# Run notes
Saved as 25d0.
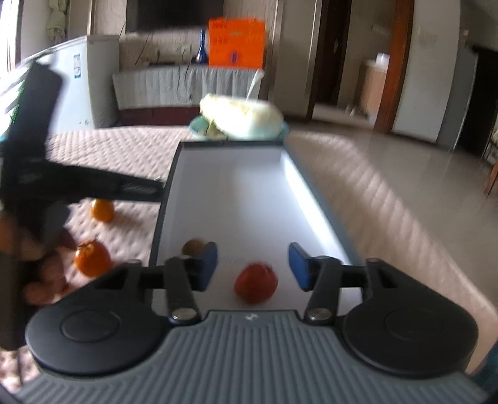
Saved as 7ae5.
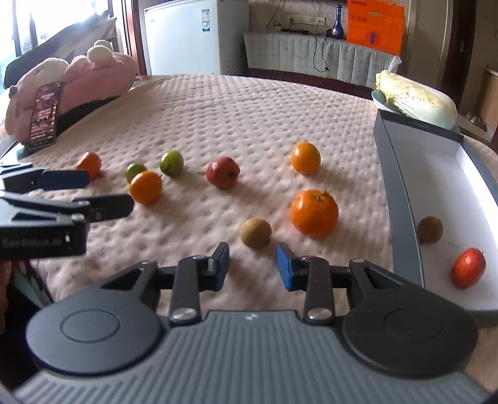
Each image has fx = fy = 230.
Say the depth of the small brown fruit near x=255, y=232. 17.0 cm
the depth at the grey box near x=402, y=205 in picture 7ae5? 16.6 cm
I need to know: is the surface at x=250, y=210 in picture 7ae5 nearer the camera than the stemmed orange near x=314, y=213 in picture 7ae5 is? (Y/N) N
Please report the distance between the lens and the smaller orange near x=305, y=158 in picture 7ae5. 23.3 cm
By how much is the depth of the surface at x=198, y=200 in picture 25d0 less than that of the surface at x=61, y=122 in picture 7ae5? 6.8 cm
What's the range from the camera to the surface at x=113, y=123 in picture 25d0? 177.3 cm
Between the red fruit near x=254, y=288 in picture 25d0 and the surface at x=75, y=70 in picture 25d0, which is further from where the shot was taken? The surface at x=75, y=70 in picture 25d0
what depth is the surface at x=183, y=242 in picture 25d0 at 23.6 cm
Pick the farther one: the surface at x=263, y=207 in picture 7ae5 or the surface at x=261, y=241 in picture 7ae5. The surface at x=263, y=207 in picture 7ae5
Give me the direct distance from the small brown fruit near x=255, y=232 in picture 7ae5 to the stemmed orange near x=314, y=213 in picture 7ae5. 4.7 cm
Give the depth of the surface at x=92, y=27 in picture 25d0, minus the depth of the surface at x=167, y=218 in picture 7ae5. 126.6 cm
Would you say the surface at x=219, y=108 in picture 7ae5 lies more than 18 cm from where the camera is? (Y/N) Y
